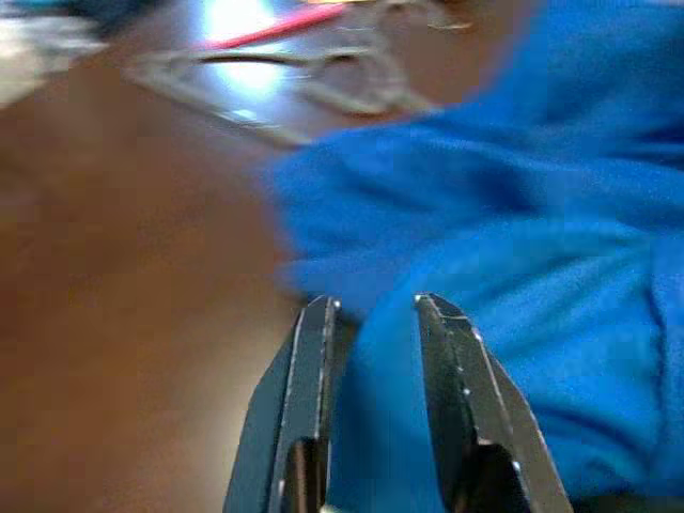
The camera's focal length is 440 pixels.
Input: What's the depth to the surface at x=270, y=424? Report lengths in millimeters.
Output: 69 millimeters
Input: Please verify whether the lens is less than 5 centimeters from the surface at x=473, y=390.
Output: nope
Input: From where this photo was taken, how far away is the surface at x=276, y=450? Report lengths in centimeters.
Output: 6.5 centimeters
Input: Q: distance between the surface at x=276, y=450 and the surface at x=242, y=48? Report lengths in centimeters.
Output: 43.0 centimeters
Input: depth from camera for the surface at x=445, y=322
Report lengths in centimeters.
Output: 9.0 centimeters
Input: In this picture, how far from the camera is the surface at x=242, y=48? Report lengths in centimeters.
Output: 41.9 centimeters
